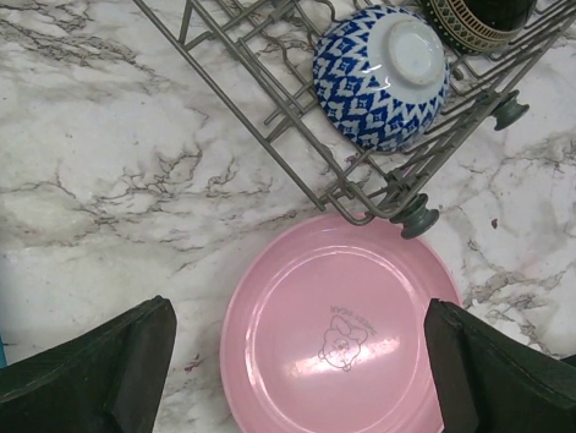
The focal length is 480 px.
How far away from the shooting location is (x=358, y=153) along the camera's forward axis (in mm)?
397

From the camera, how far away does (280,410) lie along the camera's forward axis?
0.344 meters

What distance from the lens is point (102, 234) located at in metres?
0.327

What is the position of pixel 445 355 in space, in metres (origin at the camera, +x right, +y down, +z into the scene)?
(0.042, 0.037, 0.124)

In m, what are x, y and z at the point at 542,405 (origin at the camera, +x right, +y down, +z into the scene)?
(0.039, 0.029, 0.069)

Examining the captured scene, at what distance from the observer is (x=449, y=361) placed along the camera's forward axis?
0.393 ft

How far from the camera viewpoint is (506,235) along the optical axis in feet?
1.428

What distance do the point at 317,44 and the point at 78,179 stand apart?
206mm

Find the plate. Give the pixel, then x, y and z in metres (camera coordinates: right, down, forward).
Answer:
(335,344), at (0.037, 0.099, 0.365)

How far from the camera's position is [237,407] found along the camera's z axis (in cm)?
31.5

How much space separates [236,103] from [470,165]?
0.714 feet

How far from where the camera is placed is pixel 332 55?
0.366 meters

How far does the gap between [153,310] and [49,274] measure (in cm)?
21.3

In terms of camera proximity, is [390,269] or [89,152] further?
[390,269]

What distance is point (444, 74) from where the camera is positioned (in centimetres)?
37.3

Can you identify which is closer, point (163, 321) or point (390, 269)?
point (163, 321)

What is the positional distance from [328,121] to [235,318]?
0.173 meters

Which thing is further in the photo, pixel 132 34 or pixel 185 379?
pixel 132 34
